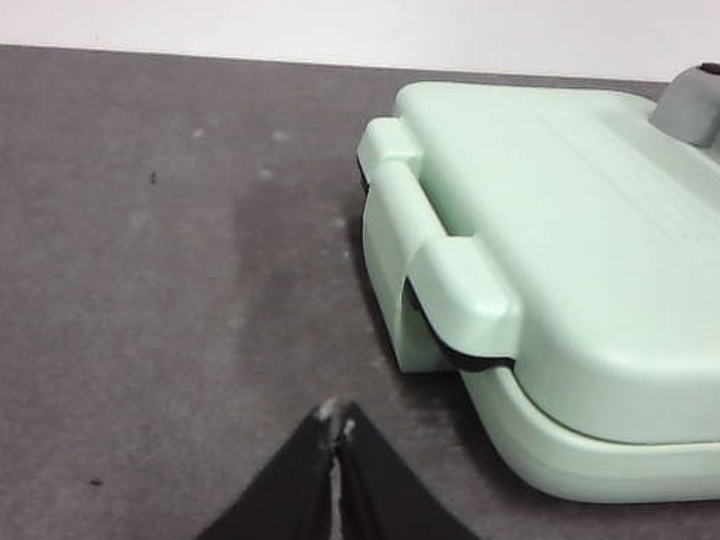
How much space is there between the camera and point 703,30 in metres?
0.765

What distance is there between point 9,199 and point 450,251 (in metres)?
0.282

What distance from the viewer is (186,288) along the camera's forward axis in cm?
34.3

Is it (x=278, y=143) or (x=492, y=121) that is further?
(x=278, y=143)

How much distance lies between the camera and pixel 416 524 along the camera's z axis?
0.263 feet

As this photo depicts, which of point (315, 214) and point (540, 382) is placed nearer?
point (540, 382)

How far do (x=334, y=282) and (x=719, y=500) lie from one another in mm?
200

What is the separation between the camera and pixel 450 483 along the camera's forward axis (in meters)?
0.262

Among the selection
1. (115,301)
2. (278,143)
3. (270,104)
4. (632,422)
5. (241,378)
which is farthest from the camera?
(270,104)

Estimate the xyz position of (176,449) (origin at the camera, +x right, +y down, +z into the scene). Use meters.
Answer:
(-0.071, 0.069, 0.258)

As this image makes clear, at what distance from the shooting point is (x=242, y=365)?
301 millimetres

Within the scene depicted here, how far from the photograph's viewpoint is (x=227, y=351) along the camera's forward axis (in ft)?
1.009

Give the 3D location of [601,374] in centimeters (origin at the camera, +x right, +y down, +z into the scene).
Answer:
(7.2, 3.1, 20.3)

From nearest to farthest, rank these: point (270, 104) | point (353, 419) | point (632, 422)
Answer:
point (353, 419) → point (632, 422) → point (270, 104)

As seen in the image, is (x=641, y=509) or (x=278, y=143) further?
(x=278, y=143)

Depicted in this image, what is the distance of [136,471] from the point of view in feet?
0.809

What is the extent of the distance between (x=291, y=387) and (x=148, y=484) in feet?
0.243

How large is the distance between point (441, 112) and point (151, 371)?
0.641ft

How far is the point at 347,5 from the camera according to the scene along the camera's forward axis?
2.205 ft

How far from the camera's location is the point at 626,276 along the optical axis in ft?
0.769

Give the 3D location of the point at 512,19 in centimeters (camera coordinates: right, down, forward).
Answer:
(16.1, -26.4, 71.5)

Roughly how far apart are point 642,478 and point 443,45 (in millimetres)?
580

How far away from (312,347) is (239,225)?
11.8 cm
